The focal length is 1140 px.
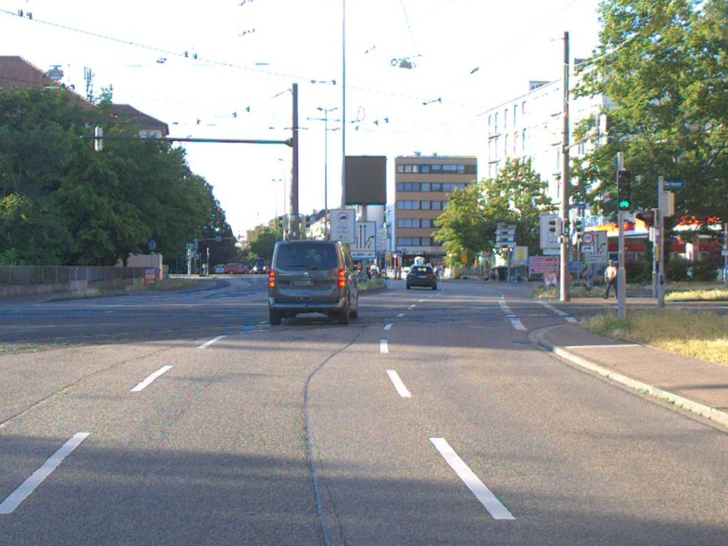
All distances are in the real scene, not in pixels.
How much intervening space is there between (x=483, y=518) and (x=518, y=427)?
3.67 metres

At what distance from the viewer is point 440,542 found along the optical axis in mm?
6153

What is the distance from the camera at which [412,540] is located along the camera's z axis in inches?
245

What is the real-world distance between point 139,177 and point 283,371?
2292 inches

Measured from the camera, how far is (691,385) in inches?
525

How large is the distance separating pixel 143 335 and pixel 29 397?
9293 mm

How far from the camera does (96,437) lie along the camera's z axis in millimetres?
9236

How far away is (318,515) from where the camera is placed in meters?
6.74

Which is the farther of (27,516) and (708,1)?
(708,1)

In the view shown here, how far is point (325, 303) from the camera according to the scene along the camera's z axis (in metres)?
25.4

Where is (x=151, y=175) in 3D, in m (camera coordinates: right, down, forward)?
(-13.44, -5.85, 71.09)

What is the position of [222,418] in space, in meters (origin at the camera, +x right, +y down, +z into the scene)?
(-1.33, 1.30, 10.63)

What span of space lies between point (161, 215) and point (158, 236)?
346 centimetres

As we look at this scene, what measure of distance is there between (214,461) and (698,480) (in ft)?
11.3

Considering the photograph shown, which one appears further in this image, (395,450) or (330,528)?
(395,450)

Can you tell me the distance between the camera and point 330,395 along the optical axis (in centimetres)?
1233

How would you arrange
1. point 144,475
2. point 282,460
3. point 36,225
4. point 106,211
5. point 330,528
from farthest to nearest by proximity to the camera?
point 106,211 > point 36,225 > point 282,460 > point 144,475 > point 330,528

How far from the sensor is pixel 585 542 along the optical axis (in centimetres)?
628

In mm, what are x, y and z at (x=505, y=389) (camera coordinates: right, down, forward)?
(1623, 1289, 13276)

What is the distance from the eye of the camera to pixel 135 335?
20.8m

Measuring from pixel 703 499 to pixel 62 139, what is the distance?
211 ft

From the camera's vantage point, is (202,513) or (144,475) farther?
(144,475)

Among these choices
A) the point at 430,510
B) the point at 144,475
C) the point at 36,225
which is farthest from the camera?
the point at 36,225
